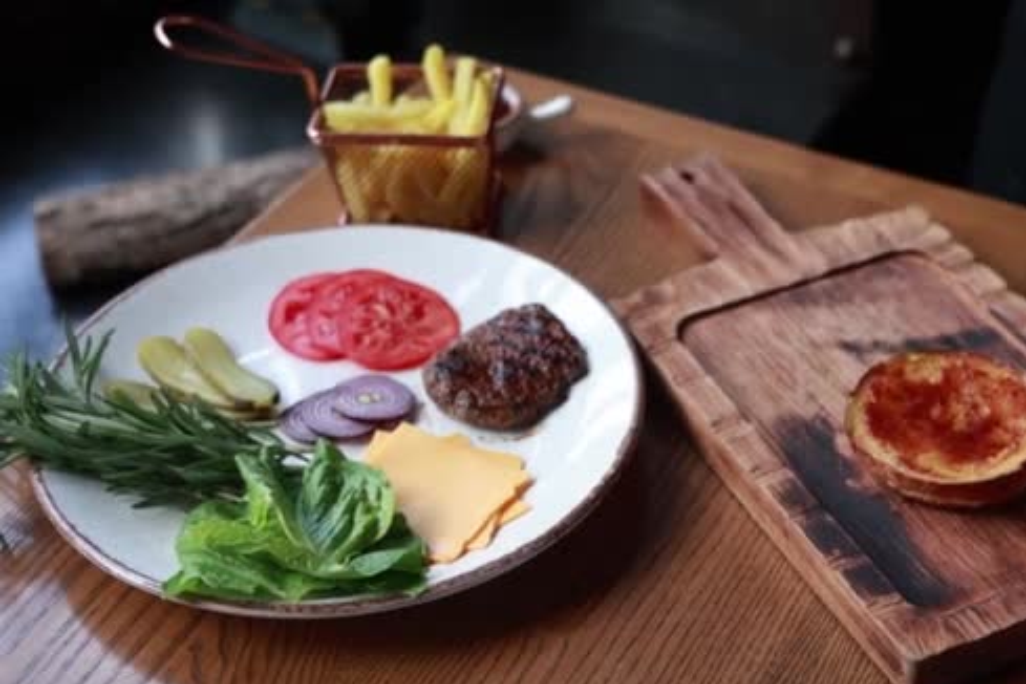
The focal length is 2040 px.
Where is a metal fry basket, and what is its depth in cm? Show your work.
Location: (378, 154)
Edge pixels: (160, 19), (496, 212)
Apparent size = sqrt((496 - 160)**2 + (212 - 19)**2) = 387 px
Real size ~ 21.0 cm
Depth = focal length * real size / apparent size = 2040 * 21.0 / 387 = 110.7 cm
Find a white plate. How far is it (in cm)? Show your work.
Location: (240, 319)
Edge pixels: (34, 483), (638, 370)
Apparent size = sqrt((638 - 34)**2 + (483 - 370)**2) = 614 px
Real size ~ 30.8 cm
Depth = focal length * real size / apparent size = 2040 * 30.8 / 614 = 102.3 cm
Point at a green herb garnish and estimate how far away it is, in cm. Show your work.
Location: (301, 536)
Edge pixels: (177, 546), (405, 527)
Apparent size = sqrt((405 - 177)**2 + (546 - 527)**2) = 229 px
Real size ~ 9.9 cm
Depth = focal length * real size / apparent size = 2040 * 9.9 / 229 = 88.2 cm
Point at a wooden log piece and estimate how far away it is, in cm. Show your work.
Location: (156, 217)
Edge pixels: (40, 254), (317, 160)
Apparent size = sqrt((317 - 40)**2 + (254 - 160)**2) = 293 px
Real size ~ 20.9 cm
Depth = focal length * real size / apparent size = 2040 * 20.9 / 293 = 145.5 cm
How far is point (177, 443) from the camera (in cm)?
91.8
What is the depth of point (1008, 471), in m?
0.920
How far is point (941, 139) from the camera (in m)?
1.856
